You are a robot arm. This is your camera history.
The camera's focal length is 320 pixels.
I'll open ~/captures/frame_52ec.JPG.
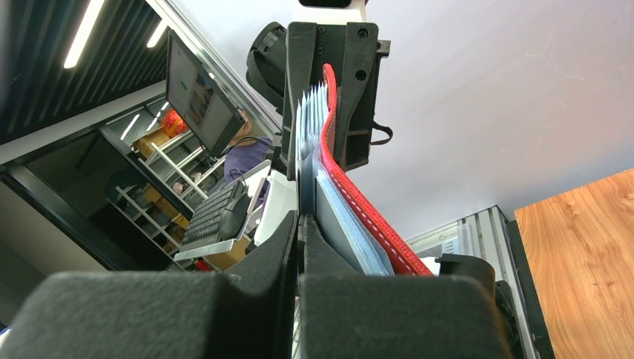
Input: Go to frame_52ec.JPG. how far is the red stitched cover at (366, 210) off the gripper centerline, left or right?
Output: 26 mm right, roughly.
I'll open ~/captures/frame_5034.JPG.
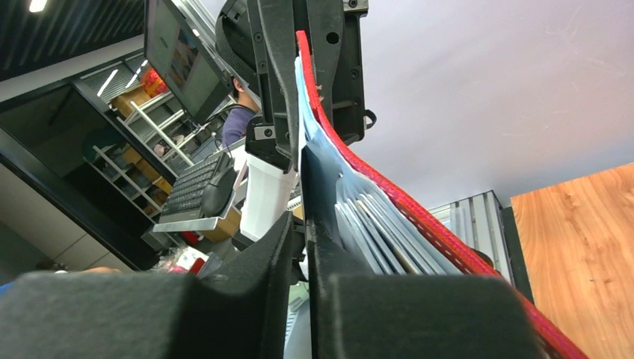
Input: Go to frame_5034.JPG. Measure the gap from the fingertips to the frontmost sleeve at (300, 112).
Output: That's about 51 mm.
